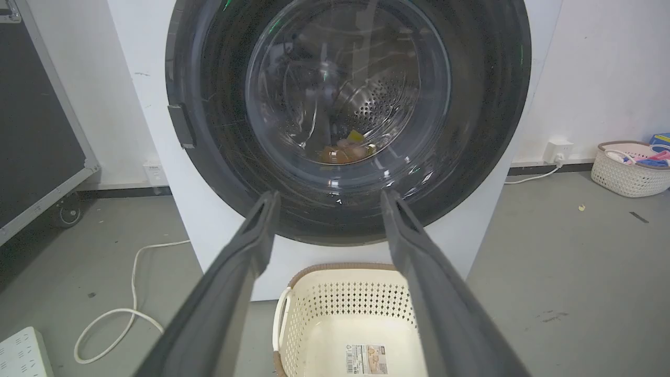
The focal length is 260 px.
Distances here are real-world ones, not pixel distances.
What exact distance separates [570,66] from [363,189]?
1.044 meters

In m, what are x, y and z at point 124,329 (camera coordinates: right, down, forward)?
(-0.500, 0.350, 0.585)

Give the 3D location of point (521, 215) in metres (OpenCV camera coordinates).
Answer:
(0.679, 0.116, 0.901)

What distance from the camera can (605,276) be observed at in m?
0.664

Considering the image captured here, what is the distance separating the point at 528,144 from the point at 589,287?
62.4cm

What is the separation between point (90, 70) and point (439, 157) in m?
1.134

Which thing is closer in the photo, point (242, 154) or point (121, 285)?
point (242, 154)

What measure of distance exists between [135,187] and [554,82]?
1.735m

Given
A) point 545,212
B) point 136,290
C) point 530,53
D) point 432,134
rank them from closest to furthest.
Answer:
point 530,53
point 432,134
point 136,290
point 545,212

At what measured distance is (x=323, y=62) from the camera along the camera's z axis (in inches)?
15.38

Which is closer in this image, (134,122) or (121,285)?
(121,285)

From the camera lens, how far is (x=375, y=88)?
1.379 ft

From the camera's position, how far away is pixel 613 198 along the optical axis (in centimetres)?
96.0

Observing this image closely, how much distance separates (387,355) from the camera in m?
0.523

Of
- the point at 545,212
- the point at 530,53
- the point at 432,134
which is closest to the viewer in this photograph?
the point at 530,53

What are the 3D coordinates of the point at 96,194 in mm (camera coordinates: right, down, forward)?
(-1023, 48, 1063)

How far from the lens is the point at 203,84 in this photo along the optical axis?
33.9 centimetres

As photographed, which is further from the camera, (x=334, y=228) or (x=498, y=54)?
(x=334, y=228)

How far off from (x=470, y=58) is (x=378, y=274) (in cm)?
43.1

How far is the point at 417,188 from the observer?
0.446 meters

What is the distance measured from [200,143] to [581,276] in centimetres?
98.2

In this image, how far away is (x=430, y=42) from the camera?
14.31 inches

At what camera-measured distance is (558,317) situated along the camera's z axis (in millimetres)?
580
